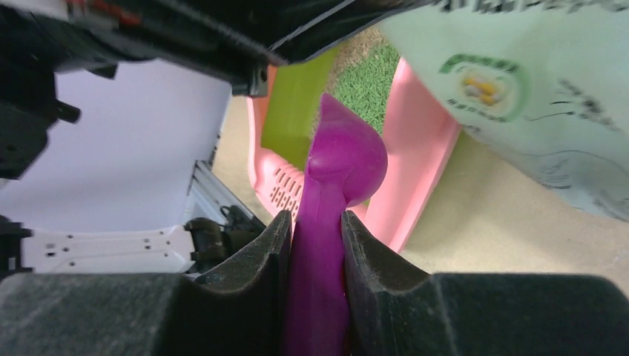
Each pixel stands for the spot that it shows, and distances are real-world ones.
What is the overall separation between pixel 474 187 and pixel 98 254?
1.470ft

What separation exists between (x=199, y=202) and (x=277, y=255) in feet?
2.41

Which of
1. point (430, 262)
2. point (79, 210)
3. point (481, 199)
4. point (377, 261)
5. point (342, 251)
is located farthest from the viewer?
point (79, 210)

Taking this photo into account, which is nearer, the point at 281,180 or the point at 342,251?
the point at 342,251

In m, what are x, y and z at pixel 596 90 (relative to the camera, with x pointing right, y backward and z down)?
(0.120, -0.139, -0.040)

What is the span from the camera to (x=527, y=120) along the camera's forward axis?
171 millimetres

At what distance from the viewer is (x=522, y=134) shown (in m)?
0.18

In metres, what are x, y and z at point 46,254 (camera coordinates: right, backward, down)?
(-0.301, -0.349, 0.078)

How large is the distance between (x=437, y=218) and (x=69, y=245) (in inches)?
16.95

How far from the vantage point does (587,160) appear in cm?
17.9

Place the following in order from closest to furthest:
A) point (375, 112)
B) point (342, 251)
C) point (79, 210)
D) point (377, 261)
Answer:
1. point (377, 261)
2. point (342, 251)
3. point (375, 112)
4. point (79, 210)

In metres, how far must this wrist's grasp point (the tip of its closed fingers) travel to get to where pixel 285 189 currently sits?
0.28

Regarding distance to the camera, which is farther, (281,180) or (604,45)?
(281,180)

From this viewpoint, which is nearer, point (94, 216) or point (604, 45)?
point (604, 45)

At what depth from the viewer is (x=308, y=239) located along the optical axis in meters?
0.12

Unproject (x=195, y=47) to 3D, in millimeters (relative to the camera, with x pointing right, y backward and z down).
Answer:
(-49, -125, -53)

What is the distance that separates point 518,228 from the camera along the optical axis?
1.053 ft

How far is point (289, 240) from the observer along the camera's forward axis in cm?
11.8

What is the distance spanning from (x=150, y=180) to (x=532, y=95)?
0.77 metres

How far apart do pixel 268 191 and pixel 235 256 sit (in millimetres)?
361

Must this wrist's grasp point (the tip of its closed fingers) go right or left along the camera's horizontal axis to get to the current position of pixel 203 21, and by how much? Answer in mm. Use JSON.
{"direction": "left", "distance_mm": 40}

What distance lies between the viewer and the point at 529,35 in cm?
13.6

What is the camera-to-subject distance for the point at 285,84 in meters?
0.47

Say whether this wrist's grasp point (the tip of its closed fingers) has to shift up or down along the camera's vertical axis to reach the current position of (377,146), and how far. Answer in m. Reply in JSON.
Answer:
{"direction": "up", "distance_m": 0.036}

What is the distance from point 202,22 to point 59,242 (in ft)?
1.25

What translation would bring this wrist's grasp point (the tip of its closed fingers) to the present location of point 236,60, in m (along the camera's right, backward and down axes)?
(-0.038, -0.001, -0.073)

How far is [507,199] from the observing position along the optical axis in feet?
1.08
